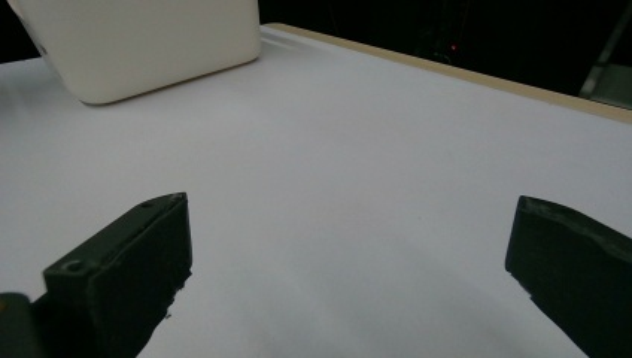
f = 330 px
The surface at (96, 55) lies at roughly 32.8 centimetres from the camera.
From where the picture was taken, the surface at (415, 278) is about 18.0 centimetres away.
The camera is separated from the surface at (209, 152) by 28.4 centimetres.
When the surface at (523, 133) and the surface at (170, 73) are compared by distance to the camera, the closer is the surface at (523, 133).
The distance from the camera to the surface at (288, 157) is 27.5 centimetres.
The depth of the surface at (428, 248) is 19.6 centimetres.
